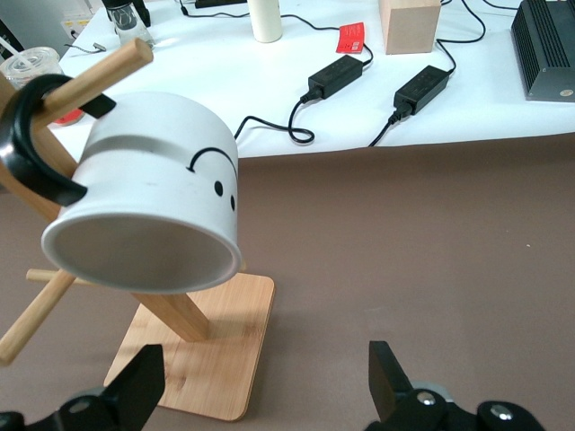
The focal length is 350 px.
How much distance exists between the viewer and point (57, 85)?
0.155 m

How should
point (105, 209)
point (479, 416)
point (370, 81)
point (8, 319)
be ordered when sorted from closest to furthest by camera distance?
point (479, 416) < point (105, 209) < point (8, 319) < point (370, 81)

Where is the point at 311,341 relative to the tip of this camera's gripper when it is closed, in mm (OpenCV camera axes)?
(34, 75, 226)

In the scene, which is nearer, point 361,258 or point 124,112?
point 124,112

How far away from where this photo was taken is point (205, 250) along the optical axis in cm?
20.0

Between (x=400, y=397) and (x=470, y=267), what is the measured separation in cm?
36.1

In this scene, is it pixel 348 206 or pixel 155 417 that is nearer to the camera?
pixel 155 417

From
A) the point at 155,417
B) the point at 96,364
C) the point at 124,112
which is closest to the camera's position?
the point at 124,112

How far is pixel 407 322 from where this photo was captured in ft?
1.285

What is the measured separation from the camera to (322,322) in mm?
401

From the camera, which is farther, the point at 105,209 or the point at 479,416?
the point at 105,209

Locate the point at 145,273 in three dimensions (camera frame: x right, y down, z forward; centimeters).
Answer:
(-8.7, 3.3, 20.9)

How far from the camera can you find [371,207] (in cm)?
49.1

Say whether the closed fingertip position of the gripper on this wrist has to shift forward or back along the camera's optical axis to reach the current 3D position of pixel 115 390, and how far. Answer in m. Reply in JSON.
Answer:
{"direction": "back", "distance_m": 0.050}

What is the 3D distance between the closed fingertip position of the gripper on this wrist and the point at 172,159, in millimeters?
102

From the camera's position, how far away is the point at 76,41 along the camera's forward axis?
2.961ft

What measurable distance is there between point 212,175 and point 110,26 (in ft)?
3.317

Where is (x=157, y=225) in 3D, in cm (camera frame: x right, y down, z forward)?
(-7.6, 0.4, 19.9)

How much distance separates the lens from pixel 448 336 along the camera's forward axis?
1.241 feet

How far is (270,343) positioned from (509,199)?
372 mm

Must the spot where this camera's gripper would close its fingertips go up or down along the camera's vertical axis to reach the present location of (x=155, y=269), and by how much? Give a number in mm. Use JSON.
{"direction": "up", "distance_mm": 32}

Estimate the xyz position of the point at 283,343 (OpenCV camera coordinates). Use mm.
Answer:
(-8, 140, 392)

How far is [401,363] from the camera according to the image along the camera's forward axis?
0.368 m

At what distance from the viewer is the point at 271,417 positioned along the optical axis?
349 mm

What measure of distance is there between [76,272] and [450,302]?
37.5cm

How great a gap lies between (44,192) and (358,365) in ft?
1.085

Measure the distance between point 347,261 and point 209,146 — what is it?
29.8 cm
